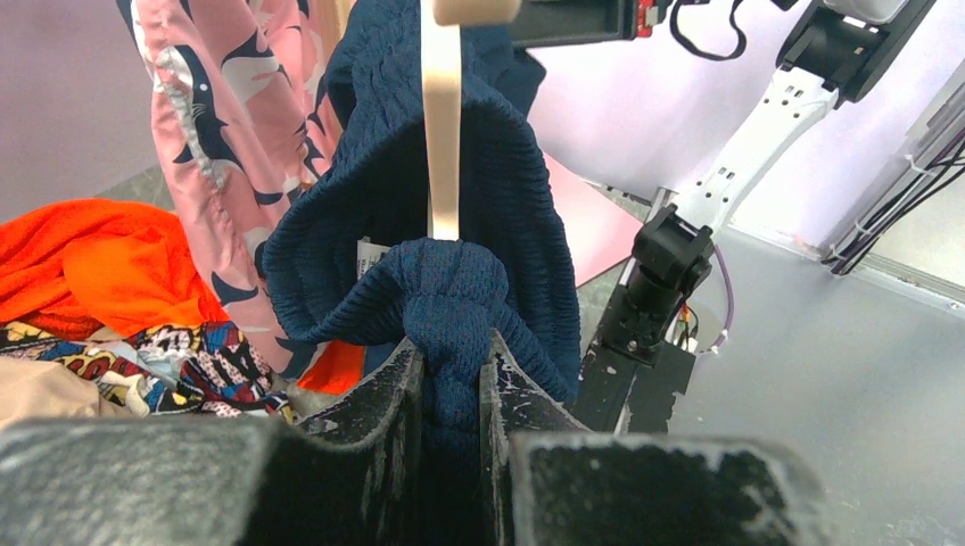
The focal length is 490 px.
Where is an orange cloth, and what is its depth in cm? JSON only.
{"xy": [98, 270], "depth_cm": 49.1}
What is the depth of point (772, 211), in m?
0.802
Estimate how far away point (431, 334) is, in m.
0.118
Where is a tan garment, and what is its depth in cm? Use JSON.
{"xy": [41, 389], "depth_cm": 35.6}
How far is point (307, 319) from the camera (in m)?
0.186
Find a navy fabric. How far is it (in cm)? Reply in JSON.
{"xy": [444, 290], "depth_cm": 12.2}
